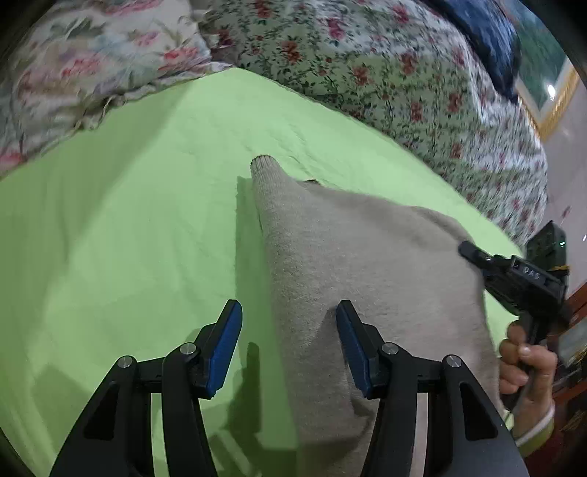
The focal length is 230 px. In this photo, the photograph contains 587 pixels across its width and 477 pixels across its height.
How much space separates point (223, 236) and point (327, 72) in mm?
375

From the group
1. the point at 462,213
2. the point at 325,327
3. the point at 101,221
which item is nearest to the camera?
the point at 325,327

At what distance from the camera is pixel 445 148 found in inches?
16.89

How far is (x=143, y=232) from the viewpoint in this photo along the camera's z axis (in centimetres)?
16.1

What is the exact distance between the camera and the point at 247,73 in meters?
0.332

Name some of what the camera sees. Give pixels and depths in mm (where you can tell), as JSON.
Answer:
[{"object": "lime-green sheet", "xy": [128, 228], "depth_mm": 156}, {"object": "beige knit sweater", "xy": [360, 264]}, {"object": "floral pillow", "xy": [80, 62]}]

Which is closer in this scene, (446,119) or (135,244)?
(135,244)

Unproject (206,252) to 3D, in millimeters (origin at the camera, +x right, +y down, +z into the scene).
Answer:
(-68, 5, 177)

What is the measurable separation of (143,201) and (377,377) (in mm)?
214

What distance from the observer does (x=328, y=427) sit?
88 millimetres

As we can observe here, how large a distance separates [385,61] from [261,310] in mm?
463

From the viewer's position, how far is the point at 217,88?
0.922ft

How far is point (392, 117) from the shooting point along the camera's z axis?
15.89 inches

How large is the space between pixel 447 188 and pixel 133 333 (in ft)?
2.179

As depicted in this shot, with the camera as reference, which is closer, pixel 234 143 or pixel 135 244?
pixel 135 244

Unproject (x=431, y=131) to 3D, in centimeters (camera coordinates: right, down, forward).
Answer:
(33.2, -27.0, 40.6)

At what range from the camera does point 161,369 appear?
0.209ft

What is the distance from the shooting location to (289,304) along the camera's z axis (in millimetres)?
128
